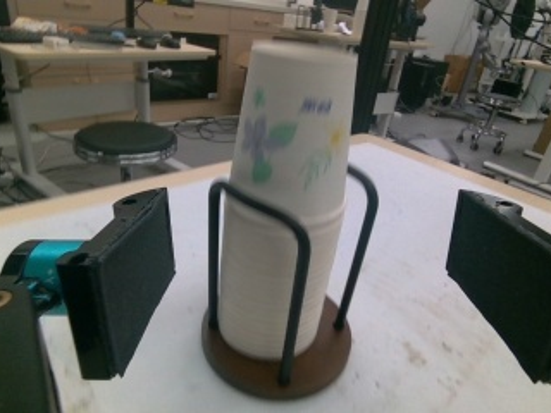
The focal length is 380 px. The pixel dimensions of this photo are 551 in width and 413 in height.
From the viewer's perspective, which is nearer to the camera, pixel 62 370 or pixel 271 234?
pixel 271 234

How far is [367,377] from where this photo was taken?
10.00 inches

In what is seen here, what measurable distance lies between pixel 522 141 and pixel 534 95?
4.282 feet

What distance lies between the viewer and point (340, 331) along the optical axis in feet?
0.90

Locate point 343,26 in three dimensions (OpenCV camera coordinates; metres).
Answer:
(0.421, -1.116, 2.306)

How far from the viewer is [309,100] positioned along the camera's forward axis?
170 millimetres

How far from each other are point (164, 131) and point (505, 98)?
284.9cm

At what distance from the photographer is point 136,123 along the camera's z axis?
51.06 inches

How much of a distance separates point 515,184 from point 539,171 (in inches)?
8.86

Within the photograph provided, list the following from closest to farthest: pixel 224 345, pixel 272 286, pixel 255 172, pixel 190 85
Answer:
pixel 255 172 → pixel 272 286 → pixel 224 345 → pixel 190 85

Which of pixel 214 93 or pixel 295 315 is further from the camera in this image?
pixel 214 93

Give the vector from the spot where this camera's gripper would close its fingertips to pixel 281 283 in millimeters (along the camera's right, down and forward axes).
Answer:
(-7, 36, 99)

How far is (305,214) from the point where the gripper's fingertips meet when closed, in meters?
0.08

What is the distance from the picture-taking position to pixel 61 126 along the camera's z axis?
2.21 m

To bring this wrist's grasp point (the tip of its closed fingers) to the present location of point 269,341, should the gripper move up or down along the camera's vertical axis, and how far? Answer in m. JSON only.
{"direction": "down", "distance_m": 0.078}

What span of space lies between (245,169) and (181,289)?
0.518 ft

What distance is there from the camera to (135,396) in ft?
0.73

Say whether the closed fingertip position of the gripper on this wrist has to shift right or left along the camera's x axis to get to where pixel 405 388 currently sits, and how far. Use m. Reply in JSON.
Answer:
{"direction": "right", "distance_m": 0.077}

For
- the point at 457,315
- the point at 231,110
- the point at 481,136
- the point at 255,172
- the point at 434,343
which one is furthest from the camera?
the point at 481,136

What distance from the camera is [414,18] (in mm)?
3358

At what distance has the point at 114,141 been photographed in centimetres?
112.6

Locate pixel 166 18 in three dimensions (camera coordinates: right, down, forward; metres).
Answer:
(-0.689, -1.188, 2.345)

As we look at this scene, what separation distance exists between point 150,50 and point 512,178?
233.4cm

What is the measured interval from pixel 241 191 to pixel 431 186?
18.13 inches

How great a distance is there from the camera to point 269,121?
177mm

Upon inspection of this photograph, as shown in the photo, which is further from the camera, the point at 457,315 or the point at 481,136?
the point at 481,136

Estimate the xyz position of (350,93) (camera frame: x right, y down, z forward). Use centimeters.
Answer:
(3.6, -5.5, 18.2)
